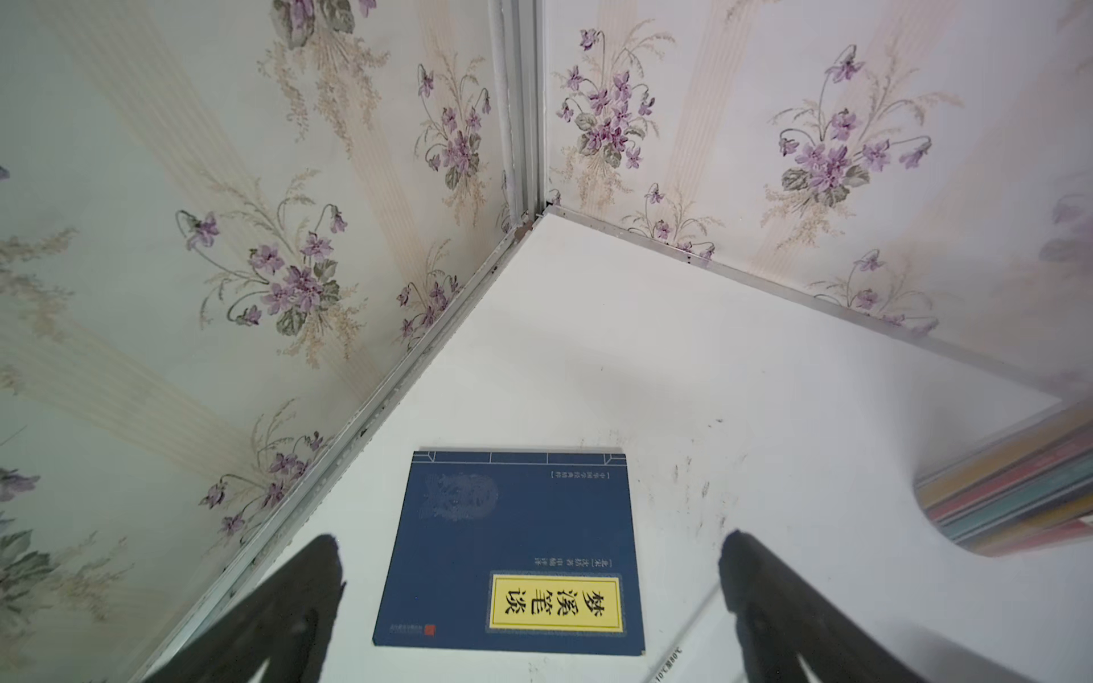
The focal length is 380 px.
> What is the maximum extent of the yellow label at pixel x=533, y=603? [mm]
90
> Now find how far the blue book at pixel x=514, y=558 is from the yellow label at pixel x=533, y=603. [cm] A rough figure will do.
3
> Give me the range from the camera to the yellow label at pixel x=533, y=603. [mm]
266
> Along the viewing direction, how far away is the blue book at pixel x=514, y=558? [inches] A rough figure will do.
11
